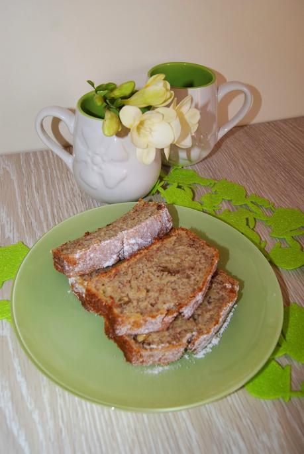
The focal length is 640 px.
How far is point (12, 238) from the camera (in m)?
0.581
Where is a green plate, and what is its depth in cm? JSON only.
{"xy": [101, 357], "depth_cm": 47.3}
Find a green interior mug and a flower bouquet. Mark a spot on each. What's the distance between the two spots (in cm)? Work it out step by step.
Green interior mug: at (203, 102), depth ~ 60.3 cm
Flower bouquet: at (147, 115), depth ~ 52.1 cm
Difference across the image ~ 5.8 cm
Depth difference = 60.3 - 52.1 = 8.2 cm
Straight-line distance = sqrt(difference across the image**2 + depth difference**2) = sqrt(5.8**2 + 8.2**2) = 10.0 cm
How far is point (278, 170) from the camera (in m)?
0.674
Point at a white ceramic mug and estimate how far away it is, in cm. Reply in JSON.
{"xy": [100, 154], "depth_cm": 56.0}
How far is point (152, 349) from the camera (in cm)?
46.2
